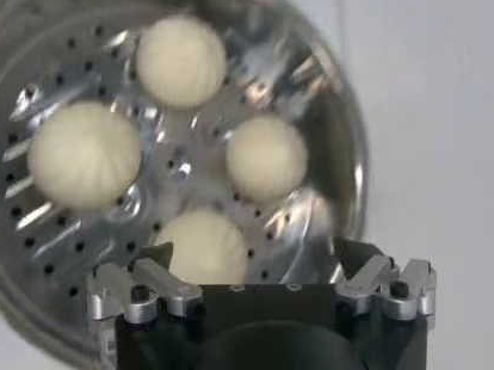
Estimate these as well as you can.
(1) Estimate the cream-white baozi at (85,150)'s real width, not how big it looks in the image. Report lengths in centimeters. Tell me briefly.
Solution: Something like 7.1 cm.
